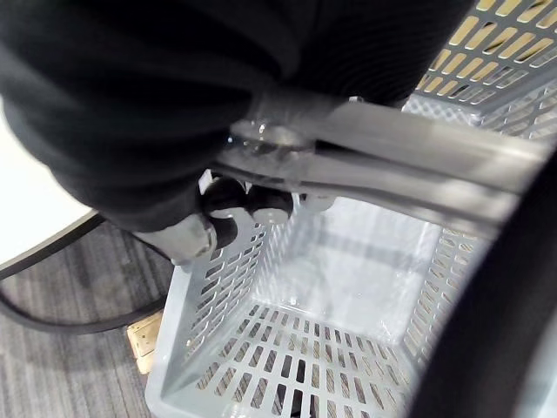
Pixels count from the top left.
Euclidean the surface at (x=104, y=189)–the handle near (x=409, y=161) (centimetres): 7.0
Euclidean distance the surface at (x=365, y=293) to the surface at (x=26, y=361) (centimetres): 77.6
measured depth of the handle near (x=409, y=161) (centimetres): 5.9
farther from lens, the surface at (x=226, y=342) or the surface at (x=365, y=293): surface at (x=365, y=293)
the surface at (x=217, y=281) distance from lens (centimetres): 24.7
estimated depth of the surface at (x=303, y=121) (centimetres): 6.5
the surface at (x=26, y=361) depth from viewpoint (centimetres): 60.2
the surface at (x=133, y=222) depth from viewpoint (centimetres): 7.4
